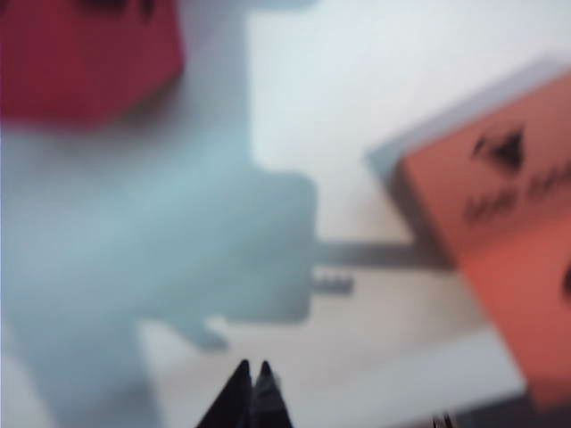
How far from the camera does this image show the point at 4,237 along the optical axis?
0.132m

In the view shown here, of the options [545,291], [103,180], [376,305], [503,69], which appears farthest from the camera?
[376,305]

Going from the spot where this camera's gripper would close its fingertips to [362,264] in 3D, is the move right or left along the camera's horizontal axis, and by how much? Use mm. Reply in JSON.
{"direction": "right", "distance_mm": 32}

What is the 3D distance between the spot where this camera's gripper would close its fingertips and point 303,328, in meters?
0.056

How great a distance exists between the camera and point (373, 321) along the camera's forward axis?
14.6cm

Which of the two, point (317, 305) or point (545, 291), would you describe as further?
point (317, 305)

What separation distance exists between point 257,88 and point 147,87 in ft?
0.100

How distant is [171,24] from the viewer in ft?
0.306

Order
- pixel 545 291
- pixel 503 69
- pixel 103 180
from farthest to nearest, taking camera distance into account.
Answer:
pixel 103 180, pixel 503 69, pixel 545 291

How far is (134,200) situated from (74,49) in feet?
0.239

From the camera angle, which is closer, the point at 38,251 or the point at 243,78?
the point at 243,78

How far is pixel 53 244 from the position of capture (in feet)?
0.436

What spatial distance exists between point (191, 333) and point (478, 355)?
10.8 centimetres

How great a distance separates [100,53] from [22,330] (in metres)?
0.138

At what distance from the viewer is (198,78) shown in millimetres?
103

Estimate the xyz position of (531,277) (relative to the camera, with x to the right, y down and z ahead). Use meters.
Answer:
(0.041, 0.011, 0.070)

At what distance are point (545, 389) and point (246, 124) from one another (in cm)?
9.3

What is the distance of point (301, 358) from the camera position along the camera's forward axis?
158mm

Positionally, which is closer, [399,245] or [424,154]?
[424,154]

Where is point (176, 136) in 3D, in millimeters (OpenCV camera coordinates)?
(-32, -22, 111)

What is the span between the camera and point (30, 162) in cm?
11.7

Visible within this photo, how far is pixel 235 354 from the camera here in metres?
0.158

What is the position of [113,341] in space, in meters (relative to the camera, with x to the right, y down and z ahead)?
(-0.069, 0.049, 0.157)

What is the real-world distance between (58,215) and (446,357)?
14.4cm

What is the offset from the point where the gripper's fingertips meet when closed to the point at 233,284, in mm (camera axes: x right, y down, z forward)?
(-11, -14, 45)

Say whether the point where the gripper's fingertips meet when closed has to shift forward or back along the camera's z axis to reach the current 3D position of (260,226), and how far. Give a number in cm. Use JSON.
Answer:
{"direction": "forward", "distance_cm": 3.1}

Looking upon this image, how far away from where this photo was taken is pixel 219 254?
0.132m
